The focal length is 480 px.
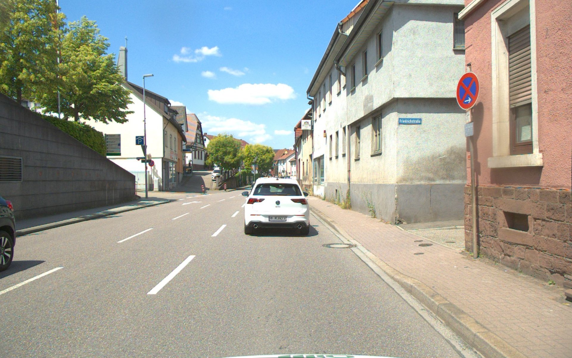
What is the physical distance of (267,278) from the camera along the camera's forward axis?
7.29 metres

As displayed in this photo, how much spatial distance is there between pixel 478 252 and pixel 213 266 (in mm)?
4465

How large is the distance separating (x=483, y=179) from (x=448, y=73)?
640cm

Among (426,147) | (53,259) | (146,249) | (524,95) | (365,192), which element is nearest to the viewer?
(524,95)

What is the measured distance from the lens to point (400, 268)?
7898mm

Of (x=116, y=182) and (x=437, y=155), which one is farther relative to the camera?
(x=116, y=182)

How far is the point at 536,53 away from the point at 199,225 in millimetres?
10947

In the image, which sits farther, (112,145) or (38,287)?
(112,145)

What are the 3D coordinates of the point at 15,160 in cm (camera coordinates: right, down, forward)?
(-948, -51, 1656)

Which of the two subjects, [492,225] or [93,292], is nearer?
[93,292]

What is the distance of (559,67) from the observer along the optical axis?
5.89 meters

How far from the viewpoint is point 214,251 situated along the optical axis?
9977mm

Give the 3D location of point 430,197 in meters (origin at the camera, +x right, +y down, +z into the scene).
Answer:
(3.88, 0.57, 13.30)

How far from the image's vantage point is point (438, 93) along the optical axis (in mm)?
13253

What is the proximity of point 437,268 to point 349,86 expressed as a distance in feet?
42.3

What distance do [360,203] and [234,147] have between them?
5069 centimetres

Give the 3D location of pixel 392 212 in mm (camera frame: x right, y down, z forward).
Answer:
(2882, 994, 13676)

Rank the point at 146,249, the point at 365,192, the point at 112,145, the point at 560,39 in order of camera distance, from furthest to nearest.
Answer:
the point at 112,145
the point at 365,192
the point at 146,249
the point at 560,39

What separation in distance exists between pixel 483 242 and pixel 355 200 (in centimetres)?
1124

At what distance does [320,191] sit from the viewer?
3329cm

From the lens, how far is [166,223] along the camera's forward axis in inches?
607

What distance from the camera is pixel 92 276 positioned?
23.9 ft

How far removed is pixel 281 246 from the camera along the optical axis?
10672 mm
